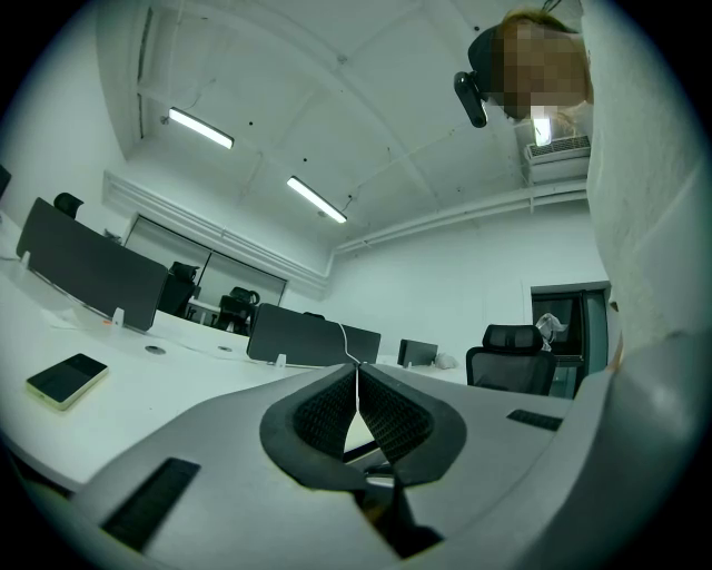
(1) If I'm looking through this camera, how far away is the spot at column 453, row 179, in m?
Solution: about 2.176 m
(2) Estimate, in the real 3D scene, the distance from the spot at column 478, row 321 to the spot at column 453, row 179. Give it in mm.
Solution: about 2135 mm
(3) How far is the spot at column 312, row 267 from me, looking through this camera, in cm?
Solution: about 382.4 cm
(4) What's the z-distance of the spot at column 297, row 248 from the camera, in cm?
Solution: about 363.5 cm
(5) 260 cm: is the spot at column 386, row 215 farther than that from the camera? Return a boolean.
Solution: true
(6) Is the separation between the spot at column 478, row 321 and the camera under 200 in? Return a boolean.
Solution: true
